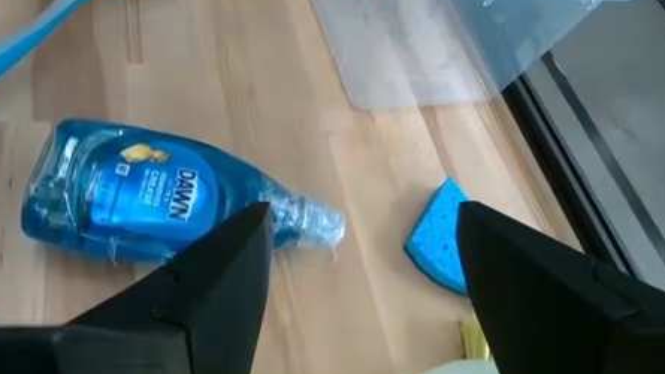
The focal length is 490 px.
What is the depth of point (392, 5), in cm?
31.1
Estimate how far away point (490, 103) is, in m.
0.44
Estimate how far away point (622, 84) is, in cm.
218.0
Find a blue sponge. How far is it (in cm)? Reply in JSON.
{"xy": [431, 241], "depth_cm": 31.5}
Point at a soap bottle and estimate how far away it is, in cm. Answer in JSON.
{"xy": [135, 187], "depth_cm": 24.6}
